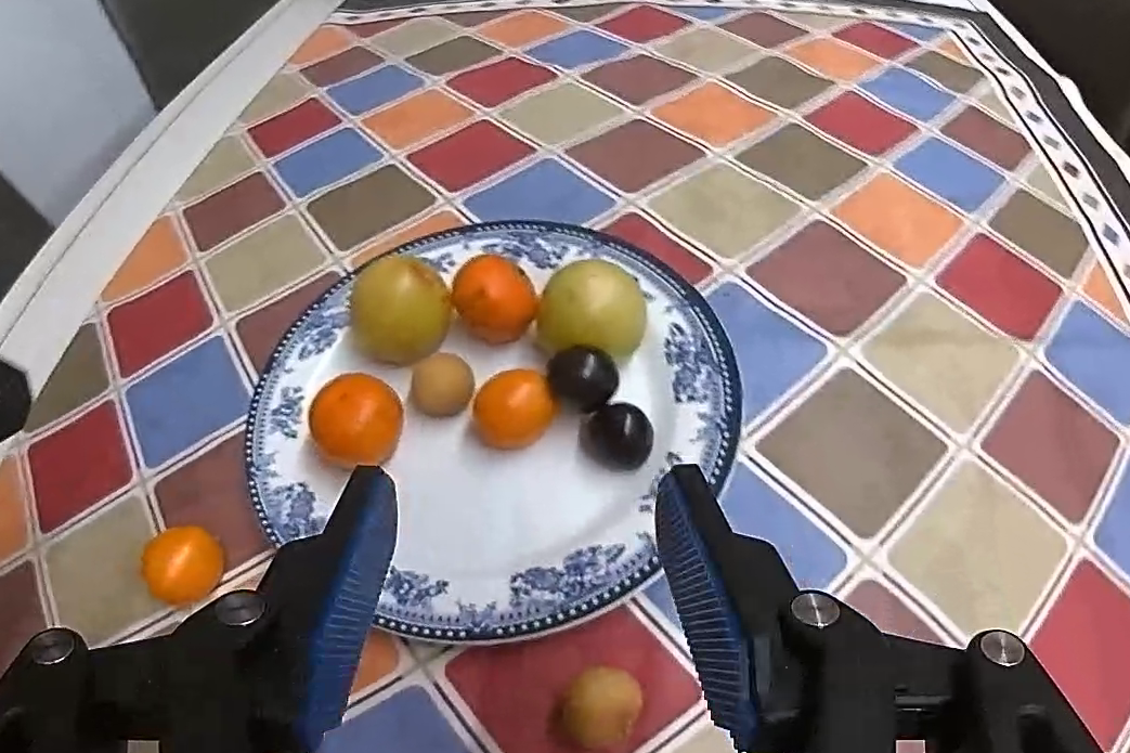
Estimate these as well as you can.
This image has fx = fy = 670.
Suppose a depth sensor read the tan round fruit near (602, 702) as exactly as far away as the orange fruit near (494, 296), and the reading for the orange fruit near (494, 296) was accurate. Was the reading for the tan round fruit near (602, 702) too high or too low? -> too high
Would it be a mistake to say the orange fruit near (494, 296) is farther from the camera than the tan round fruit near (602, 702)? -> no
